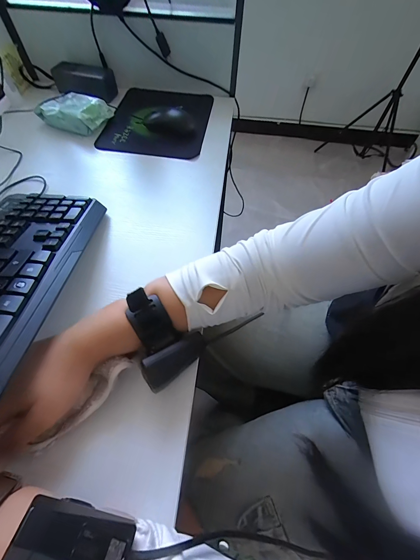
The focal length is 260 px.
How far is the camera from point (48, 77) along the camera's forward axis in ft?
1.95

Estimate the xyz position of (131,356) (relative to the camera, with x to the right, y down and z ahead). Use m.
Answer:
(-0.083, 0.082, 0.275)

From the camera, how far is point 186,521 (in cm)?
39.2

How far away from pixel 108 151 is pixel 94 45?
0.842ft

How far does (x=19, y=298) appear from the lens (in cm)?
24.8

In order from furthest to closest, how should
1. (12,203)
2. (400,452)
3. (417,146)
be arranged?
(417,146)
(12,203)
(400,452)

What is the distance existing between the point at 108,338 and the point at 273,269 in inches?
6.99

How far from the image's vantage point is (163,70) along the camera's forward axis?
58.6 cm

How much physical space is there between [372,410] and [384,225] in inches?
6.86

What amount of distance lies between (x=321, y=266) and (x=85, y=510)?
255mm

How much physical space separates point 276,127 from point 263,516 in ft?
7.48

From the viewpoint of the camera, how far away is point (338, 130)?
191.5 cm

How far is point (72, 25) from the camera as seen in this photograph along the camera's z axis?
522mm

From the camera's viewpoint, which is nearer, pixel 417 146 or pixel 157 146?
pixel 157 146

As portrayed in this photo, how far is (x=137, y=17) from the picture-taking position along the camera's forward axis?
1.622ft

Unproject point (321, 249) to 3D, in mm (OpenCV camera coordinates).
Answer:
(100, -28, 232)

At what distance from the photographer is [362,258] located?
215 mm

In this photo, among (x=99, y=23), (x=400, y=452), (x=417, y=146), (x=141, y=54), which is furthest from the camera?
(x=417, y=146)

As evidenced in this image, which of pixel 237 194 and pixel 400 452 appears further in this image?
pixel 237 194

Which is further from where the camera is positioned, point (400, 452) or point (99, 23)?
point (99, 23)

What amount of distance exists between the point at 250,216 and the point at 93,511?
1.36 m

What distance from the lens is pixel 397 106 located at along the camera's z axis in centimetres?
163.0

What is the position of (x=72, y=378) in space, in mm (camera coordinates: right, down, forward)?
(-128, 92, 240)
